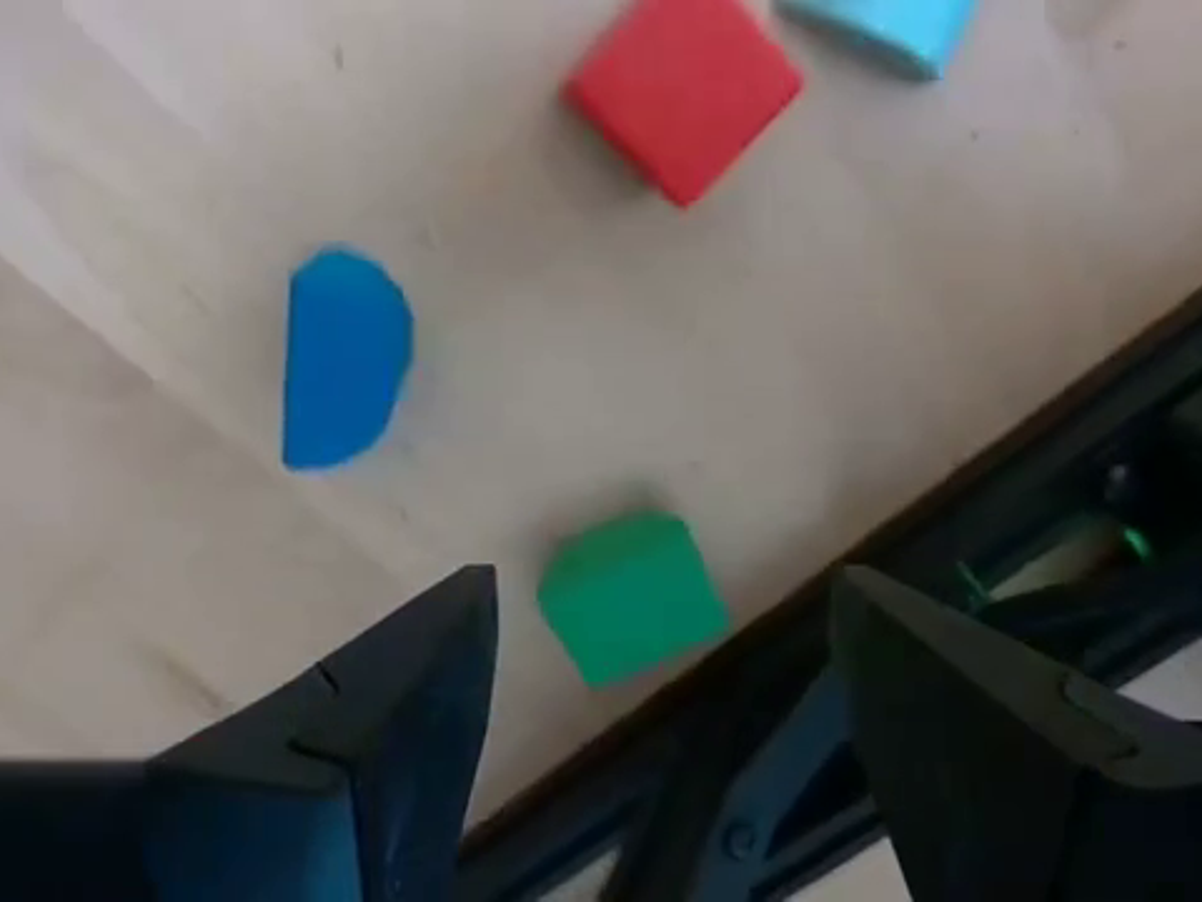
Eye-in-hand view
**Seen from the camera, which direction should I sweep my arm to get from the teal block at (629,602) over to the blue block at (346,299): left or right?**
left

**Which side of the blue block at (346,299), left or right from the camera's view, is farther from the teal block at (629,602) for a hand to reach in?**
left

**Using screen coordinates where y increases downward, is the dy needed to move a cursor from the red block at (687,78) to the blue block at (346,299) positive or negative?**
positive

**If you crop this photo a little at a time from the top edge, which of the teal block at (629,602) or the red block at (687,78) gets cut off first?**
the red block

